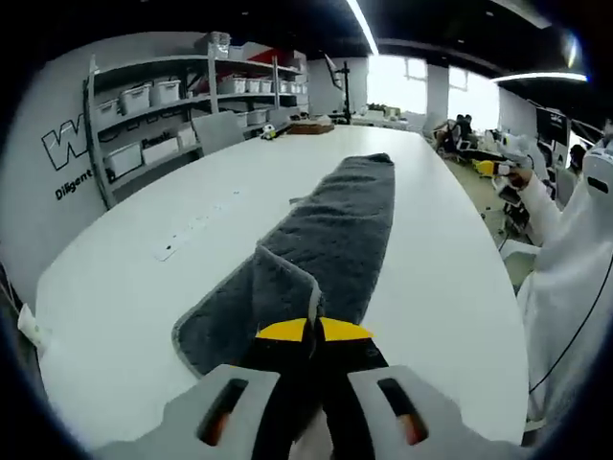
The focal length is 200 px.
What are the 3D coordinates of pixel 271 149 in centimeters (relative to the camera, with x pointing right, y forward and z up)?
(-18.5, 89.5, 37.6)

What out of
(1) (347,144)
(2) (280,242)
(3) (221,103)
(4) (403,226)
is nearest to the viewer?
(2) (280,242)

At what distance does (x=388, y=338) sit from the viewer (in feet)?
0.585

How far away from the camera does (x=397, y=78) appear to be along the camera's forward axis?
165.08 inches

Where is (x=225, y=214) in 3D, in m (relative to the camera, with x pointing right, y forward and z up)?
(-0.182, 0.406, 0.033)

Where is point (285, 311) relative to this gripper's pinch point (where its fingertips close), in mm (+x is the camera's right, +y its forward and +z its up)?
(-22, 67, -32)

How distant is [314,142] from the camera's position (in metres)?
0.994

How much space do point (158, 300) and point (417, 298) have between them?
349 millimetres

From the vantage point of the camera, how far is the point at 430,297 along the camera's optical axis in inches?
8.39

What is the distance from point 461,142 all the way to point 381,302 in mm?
4965

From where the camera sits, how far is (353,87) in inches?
186.08

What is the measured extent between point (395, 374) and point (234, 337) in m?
0.176

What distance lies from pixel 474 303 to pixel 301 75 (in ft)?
17.944

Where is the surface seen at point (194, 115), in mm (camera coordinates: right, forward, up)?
(-1693, 2260, 1666)

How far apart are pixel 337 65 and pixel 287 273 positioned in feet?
21.289

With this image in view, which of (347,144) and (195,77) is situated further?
(195,77)

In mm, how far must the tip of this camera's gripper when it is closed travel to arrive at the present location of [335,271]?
134

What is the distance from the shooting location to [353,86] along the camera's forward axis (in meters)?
4.708

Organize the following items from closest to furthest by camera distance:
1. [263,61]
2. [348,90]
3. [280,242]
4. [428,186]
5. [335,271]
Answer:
[335,271] → [280,242] → [428,186] → [348,90] → [263,61]

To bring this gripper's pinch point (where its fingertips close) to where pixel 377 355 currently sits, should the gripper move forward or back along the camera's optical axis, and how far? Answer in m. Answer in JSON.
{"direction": "back", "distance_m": 0.052}

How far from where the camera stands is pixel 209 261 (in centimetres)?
28.5

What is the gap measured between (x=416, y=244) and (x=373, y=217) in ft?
0.313

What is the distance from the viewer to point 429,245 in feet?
0.964

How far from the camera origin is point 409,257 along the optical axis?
0.276 m

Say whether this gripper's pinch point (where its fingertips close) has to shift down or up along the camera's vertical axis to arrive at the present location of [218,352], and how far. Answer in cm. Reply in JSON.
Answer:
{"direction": "down", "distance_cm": 7.4}

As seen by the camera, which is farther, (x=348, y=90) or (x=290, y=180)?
(x=348, y=90)

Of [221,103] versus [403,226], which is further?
[221,103]
